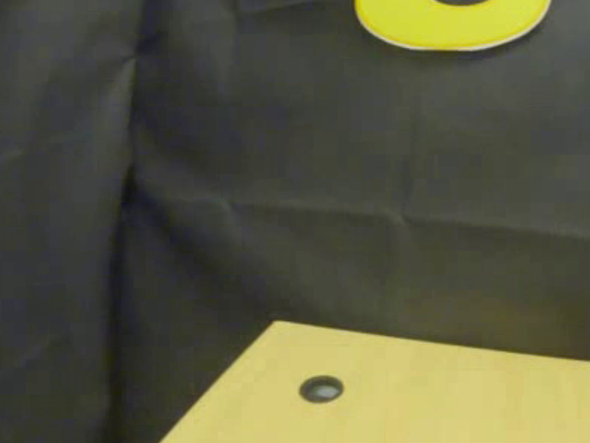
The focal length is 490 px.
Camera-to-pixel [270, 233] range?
84.5 centimeters
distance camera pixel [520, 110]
59.9 centimeters
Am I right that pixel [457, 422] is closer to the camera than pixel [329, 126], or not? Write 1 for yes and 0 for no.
1
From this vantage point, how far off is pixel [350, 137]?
74.0 centimeters
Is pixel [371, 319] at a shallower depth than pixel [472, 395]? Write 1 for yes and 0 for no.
0
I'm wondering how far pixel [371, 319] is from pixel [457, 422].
30.9 centimeters
